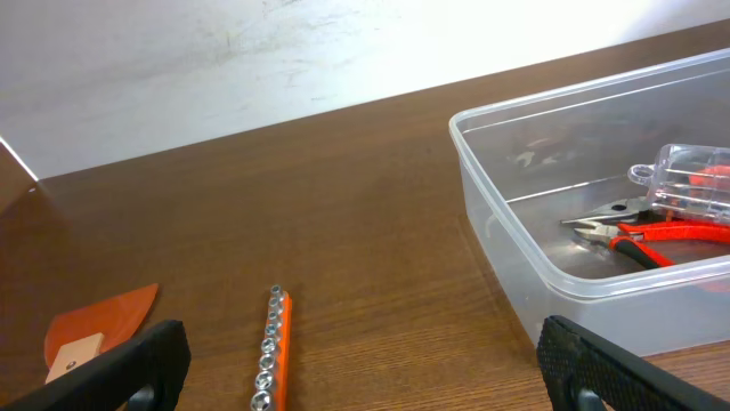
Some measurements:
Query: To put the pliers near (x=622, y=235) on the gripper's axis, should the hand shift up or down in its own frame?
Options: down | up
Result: down
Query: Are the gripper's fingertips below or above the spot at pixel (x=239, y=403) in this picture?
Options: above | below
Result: above
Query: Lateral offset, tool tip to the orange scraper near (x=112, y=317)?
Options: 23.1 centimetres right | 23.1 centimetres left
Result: 23.1 centimetres left
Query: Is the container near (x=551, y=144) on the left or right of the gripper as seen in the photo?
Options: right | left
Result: right
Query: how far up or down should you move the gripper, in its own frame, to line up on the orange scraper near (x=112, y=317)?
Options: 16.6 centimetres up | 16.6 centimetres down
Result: 16.6 centimetres down
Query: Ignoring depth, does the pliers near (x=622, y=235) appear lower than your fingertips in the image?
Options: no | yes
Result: no
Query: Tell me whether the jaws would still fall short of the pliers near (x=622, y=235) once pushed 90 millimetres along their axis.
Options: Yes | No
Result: Yes
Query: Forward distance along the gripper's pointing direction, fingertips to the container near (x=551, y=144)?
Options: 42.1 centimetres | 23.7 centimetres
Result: 23.7 centimetres
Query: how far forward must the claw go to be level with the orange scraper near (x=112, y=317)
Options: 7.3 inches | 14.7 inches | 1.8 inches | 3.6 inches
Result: 7.3 inches
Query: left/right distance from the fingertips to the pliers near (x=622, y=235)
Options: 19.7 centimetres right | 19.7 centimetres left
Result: 19.7 centimetres right
